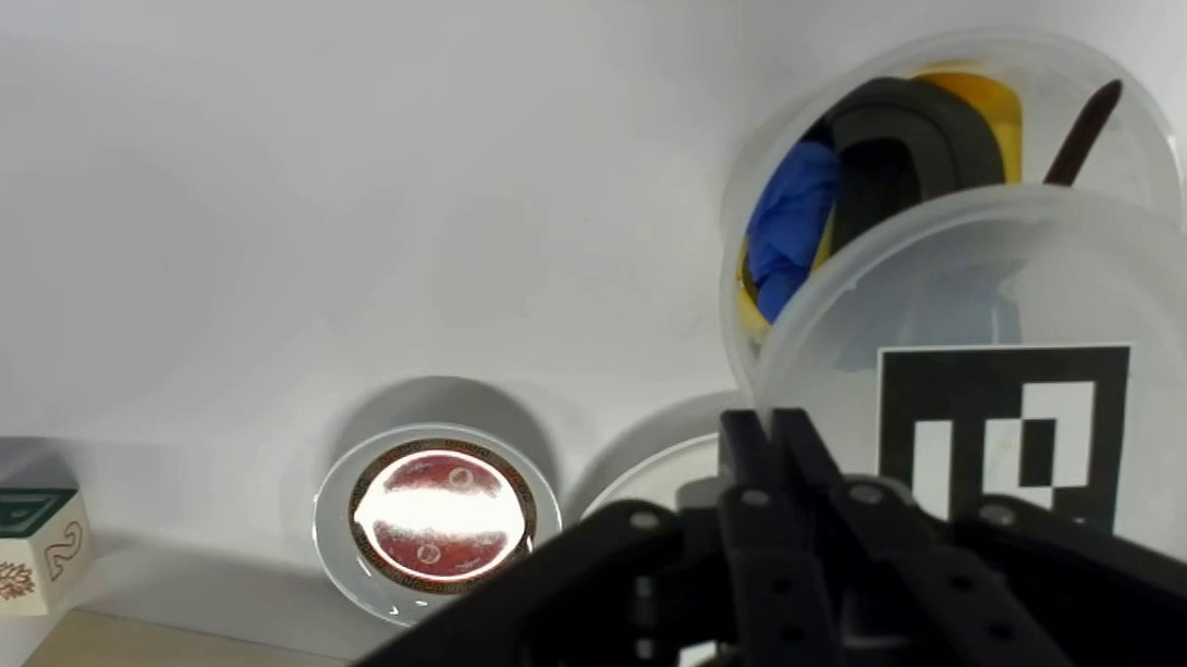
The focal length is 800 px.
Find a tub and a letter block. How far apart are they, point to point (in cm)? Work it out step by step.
Tub: at (1076, 71), depth ≈ 25.1 cm
Letter block: at (13, 550), depth ≈ 25.2 cm
Gap across the image ≈ 36.7 cm
Depth gap = 25.2 − 25.1 = 0.1 cm
Distance = √(gap across the image² + depth gap²) = √(36.7² + 0.1²) = 36.7 cm
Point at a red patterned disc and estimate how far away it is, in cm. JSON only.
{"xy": [439, 521], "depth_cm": 29.2}
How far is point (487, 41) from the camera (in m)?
0.237
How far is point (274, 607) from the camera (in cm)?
30.6
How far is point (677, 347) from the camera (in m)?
0.280
